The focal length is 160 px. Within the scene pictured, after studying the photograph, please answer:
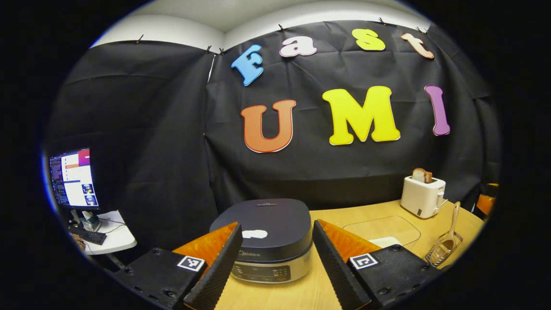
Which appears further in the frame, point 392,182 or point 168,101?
point 168,101

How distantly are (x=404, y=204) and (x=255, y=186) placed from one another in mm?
722

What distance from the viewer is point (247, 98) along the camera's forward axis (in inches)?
31.69

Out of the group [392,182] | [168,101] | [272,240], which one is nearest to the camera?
[272,240]

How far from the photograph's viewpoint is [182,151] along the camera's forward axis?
736mm

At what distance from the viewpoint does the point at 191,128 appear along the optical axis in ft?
2.585

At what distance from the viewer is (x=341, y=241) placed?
0.092 m

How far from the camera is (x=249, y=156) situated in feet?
2.471

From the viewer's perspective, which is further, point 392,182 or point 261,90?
point 261,90

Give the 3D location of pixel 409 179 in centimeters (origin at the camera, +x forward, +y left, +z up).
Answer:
(43.4, -54.6, -11.1)

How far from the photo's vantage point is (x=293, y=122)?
68.7 cm

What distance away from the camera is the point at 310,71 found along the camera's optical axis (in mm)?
639

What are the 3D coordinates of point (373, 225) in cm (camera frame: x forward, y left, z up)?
(41.0, -34.9, -28.7)

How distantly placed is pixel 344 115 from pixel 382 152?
243 mm

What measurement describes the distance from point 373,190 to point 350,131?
12.58 inches

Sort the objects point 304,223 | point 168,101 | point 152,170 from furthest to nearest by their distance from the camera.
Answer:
point 168,101
point 152,170
point 304,223

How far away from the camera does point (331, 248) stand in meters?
0.085

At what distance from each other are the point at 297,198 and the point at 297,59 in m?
0.816

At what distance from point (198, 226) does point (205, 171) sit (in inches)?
14.99

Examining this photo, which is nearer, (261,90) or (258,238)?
(258,238)

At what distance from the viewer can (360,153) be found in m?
0.570

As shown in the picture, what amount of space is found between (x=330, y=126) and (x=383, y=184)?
384 millimetres

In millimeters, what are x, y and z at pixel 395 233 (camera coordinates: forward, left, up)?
(314, -386, -286)
